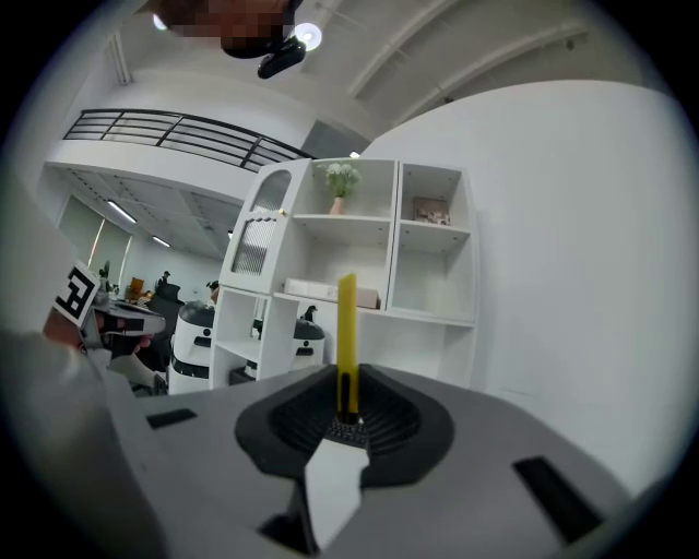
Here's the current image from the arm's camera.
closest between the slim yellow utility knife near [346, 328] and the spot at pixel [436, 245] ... slim yellow utility knife near [346, 328]
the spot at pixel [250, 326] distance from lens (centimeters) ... 80
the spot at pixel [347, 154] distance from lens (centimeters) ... 330
